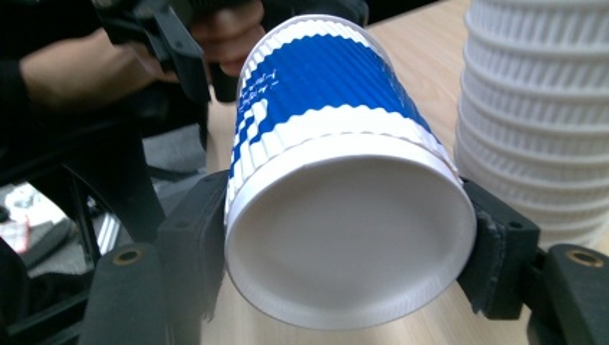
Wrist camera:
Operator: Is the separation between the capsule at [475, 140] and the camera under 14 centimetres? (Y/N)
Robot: This image doesn't seem to have a capsule in it.
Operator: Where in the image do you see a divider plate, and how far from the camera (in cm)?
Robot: I can't tell, because I don't see any divider plate.
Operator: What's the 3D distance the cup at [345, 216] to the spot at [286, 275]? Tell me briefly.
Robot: I get 2.2 centimetres.
